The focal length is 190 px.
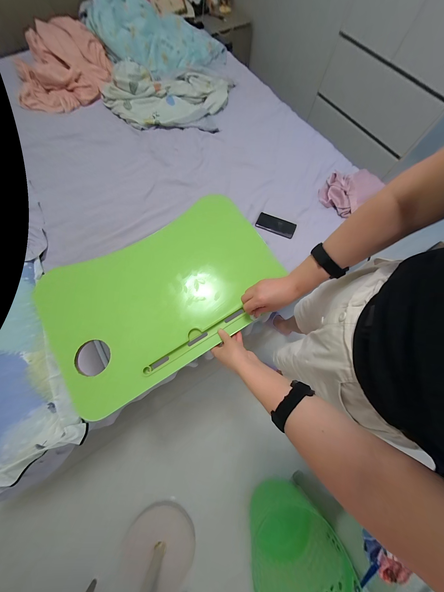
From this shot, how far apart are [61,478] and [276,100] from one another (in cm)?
214.5

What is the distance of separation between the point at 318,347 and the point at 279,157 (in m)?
0.997

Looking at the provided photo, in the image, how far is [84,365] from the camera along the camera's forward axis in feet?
1.454

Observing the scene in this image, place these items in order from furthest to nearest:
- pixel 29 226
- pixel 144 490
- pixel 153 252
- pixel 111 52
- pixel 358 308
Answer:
pixel 111 52 → pixel 144 490 → pixel 29 226 → pixel 153 252 → pixel 358 308

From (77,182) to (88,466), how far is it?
1323 millimetres

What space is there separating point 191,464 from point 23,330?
1.073 m

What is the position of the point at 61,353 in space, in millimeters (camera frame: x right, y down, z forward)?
(-362, 130, 436)

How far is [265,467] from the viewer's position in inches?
46.21

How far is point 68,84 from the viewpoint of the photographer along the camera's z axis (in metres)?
0.973

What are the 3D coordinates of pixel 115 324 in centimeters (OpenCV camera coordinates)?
(-26.7, 7.3, 48.4)

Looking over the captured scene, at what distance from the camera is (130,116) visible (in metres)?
0.970

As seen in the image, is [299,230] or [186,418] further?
[186,418]

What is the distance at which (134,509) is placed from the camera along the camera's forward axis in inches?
35.51

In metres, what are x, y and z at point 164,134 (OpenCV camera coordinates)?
(-0.281, -0.792, 0.946)

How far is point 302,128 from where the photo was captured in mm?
979

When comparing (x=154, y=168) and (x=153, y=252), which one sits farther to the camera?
(x=154, y=168)

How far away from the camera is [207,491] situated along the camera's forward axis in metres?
1.045

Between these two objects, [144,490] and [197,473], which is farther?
[197,473]

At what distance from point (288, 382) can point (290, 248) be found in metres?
0.596

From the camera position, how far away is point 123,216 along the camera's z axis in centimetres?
82.6

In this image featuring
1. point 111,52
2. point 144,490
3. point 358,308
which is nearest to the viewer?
point 358,308

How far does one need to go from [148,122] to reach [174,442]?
1715 mm

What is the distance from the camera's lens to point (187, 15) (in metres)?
1.125
